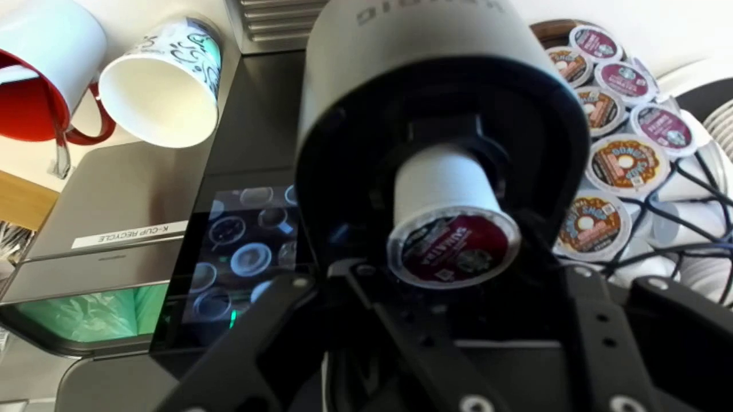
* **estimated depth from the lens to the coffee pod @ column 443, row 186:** 0.14m.
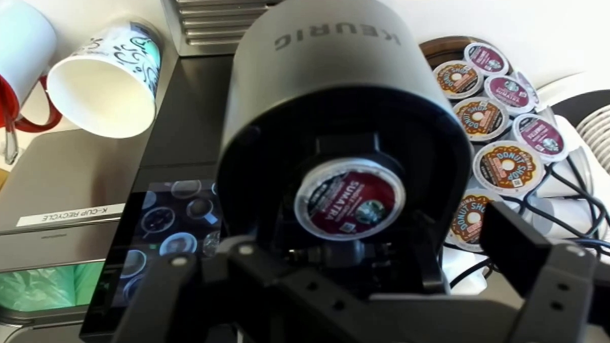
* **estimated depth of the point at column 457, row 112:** 0.34m.
